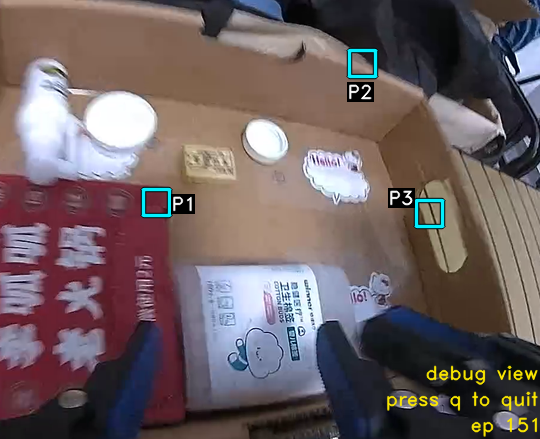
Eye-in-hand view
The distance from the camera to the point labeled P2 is 0.25 meters.
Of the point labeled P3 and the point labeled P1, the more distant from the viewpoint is the point labeled P3.
